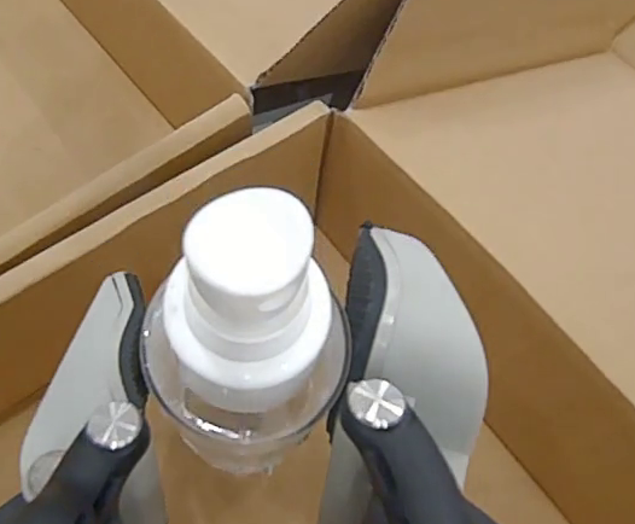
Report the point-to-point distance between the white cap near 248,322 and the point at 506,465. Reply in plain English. They're about 163 millimeters apart.
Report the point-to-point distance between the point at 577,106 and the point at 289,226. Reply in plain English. They're about 219 millimeters apart.
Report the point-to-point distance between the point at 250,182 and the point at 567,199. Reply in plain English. They're about 110 millimeters apart.
